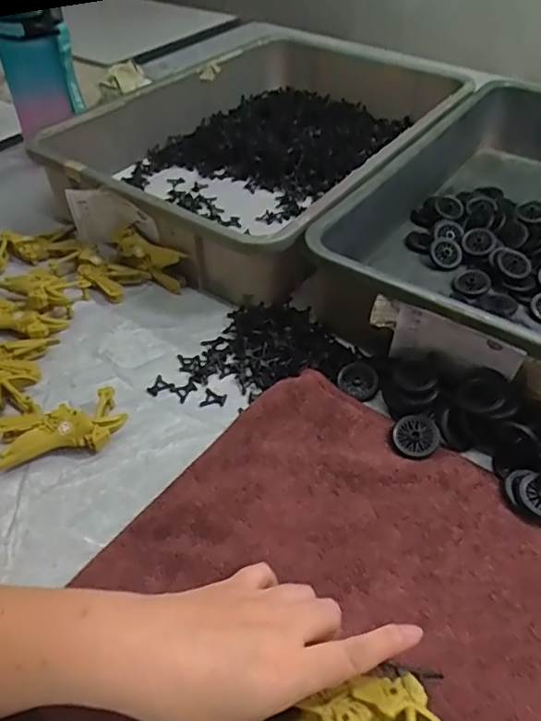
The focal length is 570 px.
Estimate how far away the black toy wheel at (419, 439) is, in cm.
46.8
